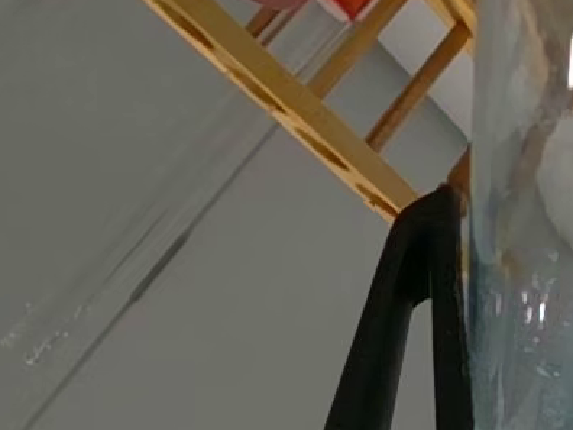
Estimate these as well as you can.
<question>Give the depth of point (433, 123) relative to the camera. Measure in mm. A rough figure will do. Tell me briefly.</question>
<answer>By my estimate, point (433, 123) is 573 mm from the camera.</answer>
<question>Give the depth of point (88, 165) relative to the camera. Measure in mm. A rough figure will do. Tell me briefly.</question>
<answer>By my estimate, point (88, 165) is 505 mm from the camera.</answer>
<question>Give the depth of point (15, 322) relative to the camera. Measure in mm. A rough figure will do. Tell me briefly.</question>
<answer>By my estimate, point (15, 322) is 514 mm from the camera.</answer>
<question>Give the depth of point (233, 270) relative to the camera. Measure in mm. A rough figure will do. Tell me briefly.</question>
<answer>By my estimate, point (233, 270) is 553 mm from the camera.</answer>
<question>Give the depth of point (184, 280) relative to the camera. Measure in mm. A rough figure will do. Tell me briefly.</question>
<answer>By my estimate, point (184, 280) is 543 mm from the camera.</answer>
